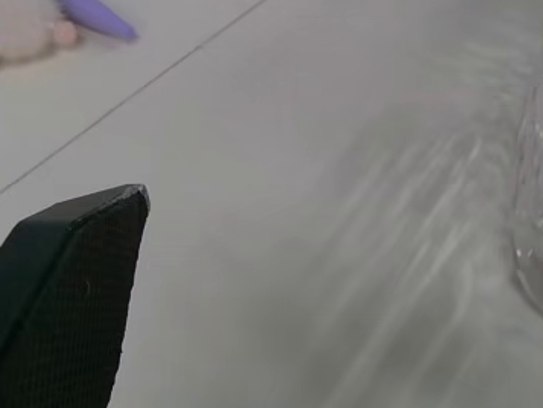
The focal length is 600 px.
1. Is the surface at [490, 11] nearer to the camera than the surface at [388, 331], or the other way round?
surface at [388, 331]
2. Guess how far the surface at [297, 340] is from the lens. In cm, please. Number only.
23.8
3. depth from camera for the surface at [139, 201]
In cm, please. Number only.
9.5
4. Find the depth of the surface at [332, 121]. In cm, please. Number only.
31.4
